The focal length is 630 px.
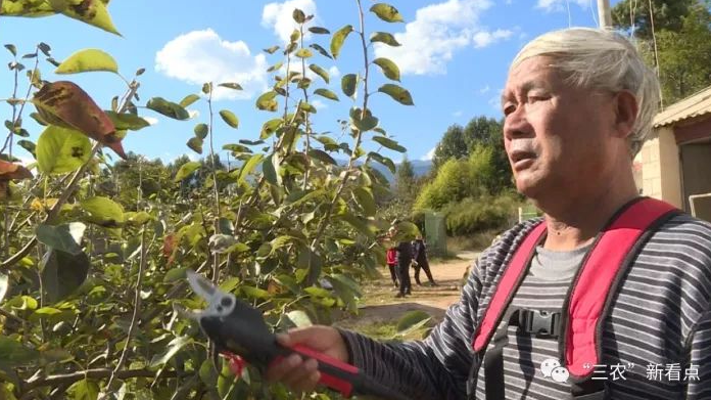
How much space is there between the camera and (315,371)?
3.32 ft

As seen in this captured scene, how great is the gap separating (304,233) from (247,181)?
353 mm

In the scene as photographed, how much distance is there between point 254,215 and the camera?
1.93 metres

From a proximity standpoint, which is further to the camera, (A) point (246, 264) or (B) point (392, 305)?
(B) point (392, 305)

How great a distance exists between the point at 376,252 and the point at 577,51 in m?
1.22

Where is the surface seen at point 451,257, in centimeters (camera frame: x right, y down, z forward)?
(389, 233, 2573)

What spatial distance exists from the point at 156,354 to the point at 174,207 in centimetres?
129

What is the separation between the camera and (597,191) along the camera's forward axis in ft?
3.94

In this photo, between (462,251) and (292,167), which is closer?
(292,167)

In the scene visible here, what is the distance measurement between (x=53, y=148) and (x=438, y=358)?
0.94 metres

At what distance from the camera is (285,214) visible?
1921mm

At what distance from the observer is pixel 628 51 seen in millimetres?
1250

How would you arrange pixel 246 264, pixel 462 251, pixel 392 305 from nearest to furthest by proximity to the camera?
pixel 246 264, pixel 392 305, pixel 462 251

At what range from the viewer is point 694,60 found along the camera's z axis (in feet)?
84.2

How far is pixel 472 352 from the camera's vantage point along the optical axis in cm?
139

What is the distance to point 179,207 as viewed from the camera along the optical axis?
263 cm

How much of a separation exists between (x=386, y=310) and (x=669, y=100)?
65.9 ft

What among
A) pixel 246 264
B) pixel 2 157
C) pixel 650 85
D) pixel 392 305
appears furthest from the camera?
pixel 392 305

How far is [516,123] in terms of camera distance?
1.26m

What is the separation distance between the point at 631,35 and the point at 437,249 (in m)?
24.8

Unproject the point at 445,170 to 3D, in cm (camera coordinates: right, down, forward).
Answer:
(615, -201, 4294)

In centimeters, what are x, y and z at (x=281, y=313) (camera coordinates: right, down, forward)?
(-18, 27, 150)
